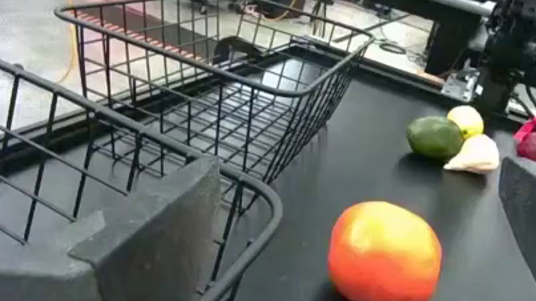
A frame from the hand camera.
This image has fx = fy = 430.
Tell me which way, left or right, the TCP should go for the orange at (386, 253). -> right
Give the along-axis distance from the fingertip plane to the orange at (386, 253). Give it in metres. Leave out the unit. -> 0.119
